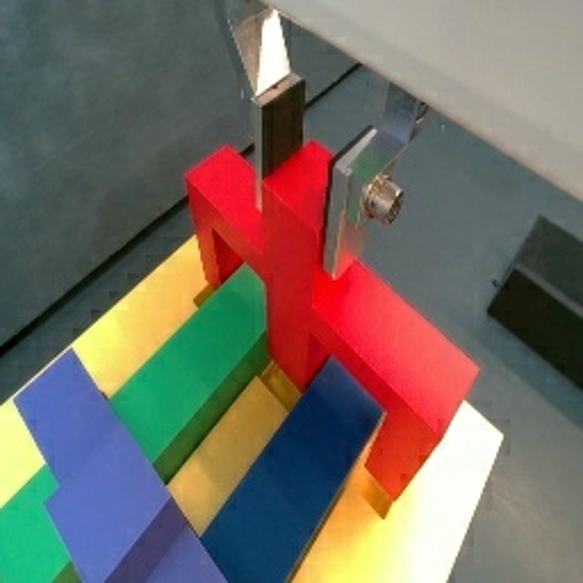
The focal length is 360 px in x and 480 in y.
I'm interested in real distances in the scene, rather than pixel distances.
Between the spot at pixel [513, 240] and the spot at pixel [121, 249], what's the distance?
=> Roughly 39.5 cm.
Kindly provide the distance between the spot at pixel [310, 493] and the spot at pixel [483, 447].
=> Roughly 11.4 cm.
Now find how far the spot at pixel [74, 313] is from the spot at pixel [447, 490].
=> Roughly 29.9 cm.
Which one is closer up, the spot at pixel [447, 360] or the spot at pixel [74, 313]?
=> The spot at pixel [447, 360].
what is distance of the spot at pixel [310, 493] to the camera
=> Roughly 16.7 cm.
